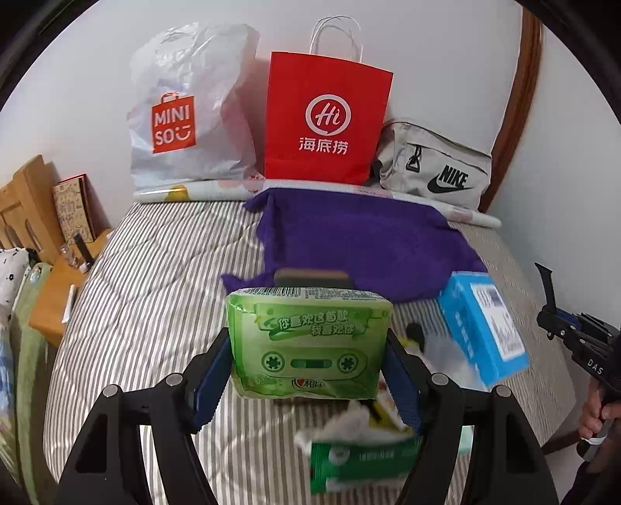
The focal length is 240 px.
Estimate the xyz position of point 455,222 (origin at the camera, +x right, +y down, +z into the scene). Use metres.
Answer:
(0.364, -0.117, 0.494)

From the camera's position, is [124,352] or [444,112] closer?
[124,352]

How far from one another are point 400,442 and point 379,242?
11.75 inches

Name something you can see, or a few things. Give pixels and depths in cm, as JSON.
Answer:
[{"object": "green foil wipes packet", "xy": [361, 462], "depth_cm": 13.2}, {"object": "orange logo", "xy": [186, 113], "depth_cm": 28.4}, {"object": "purple towel", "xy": [361, 241], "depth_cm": 37.1}, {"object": "green tissue pack", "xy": [309, 348], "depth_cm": 9.4}, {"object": "black logo", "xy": [441, 186], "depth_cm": 45.6}, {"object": "grey-and-white striped bed cover", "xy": [155, 291], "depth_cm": 26.2}]

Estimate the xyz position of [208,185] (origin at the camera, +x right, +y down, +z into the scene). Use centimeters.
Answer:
(-17.4, -14.9, 37.6)

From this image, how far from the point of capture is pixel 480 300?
24.6 cm

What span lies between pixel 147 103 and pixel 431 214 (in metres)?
0.575

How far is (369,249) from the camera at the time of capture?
1.181 feet

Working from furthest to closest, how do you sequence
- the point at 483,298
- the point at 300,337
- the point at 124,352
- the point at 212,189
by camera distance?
1. the point at 212,189
2. the point at 483,298
3. the point at 124,352
4. the point at 300,337

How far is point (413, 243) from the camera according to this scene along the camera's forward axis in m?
0.392

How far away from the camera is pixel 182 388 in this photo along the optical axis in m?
0.066

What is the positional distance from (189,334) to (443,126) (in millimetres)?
744

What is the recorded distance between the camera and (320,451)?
0.139 m

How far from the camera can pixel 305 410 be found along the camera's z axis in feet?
0.654

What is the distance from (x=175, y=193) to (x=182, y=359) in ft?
0.969

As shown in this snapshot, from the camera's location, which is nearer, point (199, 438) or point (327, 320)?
point (327, 320)

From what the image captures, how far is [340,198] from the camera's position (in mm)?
406

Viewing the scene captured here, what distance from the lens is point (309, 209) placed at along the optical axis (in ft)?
1.301
